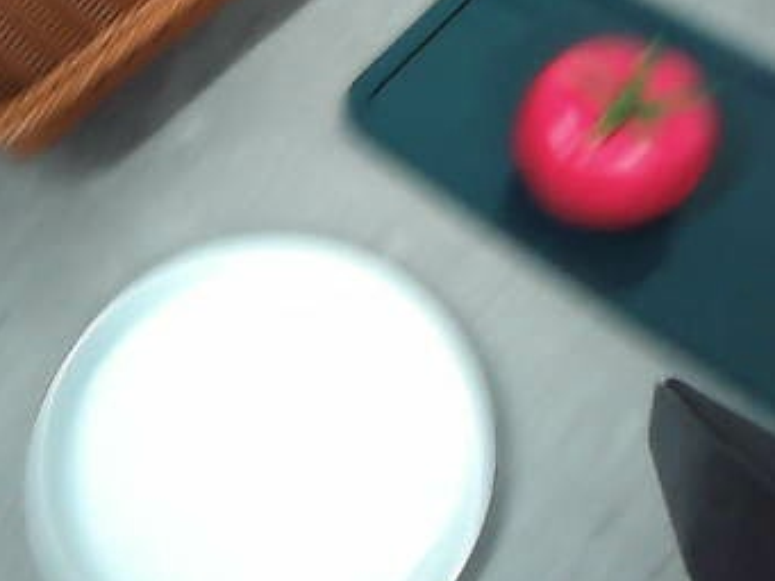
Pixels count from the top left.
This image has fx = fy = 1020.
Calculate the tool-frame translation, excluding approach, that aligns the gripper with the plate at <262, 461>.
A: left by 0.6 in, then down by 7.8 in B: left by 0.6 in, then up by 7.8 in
A
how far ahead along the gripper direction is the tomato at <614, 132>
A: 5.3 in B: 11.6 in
B
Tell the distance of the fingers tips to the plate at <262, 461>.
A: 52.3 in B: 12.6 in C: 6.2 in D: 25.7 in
B
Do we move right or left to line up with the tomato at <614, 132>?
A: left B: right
B
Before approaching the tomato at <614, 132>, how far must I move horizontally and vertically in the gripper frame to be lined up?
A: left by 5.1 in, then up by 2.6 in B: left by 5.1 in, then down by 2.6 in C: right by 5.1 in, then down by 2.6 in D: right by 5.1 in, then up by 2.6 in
C
